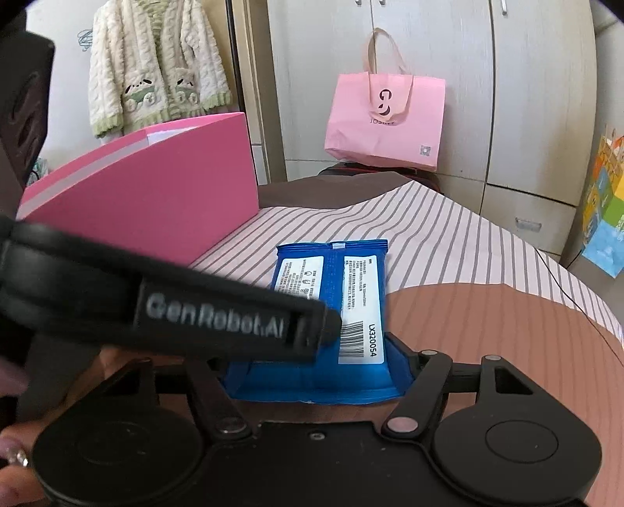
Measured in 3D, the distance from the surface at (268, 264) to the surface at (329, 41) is 72.3 centimetres.
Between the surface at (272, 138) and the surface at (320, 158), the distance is 21.2 centimetres.
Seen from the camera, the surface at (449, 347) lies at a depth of 13.2 centimetres.
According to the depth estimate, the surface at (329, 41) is 58.5 centimetres from the camera.
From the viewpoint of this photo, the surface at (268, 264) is 20.1 centimetres away.
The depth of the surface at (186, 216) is 18.8 centimetres.
